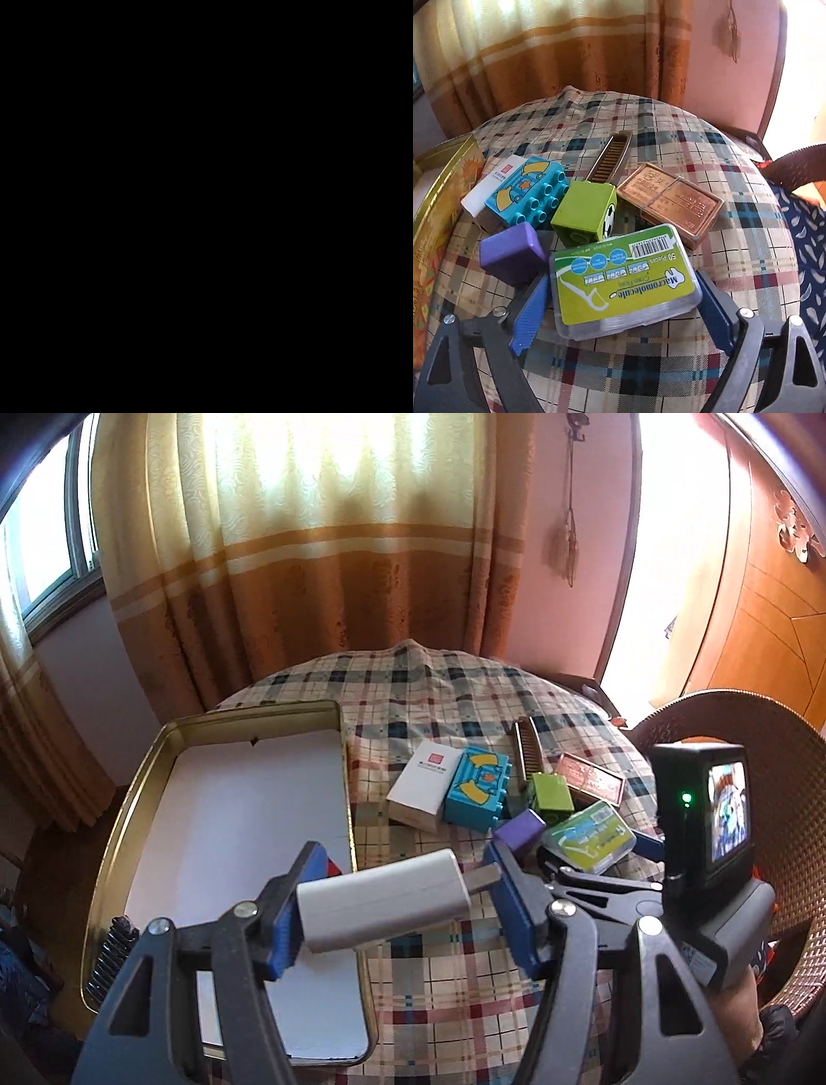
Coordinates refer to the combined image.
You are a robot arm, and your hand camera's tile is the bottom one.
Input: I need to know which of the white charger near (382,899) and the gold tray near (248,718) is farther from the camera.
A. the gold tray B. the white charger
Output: A
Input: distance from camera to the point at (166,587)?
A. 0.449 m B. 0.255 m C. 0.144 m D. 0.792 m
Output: A
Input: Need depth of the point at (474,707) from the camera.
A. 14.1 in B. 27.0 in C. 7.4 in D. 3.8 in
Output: A
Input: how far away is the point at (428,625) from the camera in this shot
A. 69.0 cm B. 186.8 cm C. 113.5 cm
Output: A
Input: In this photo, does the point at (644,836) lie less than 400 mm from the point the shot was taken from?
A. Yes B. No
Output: A
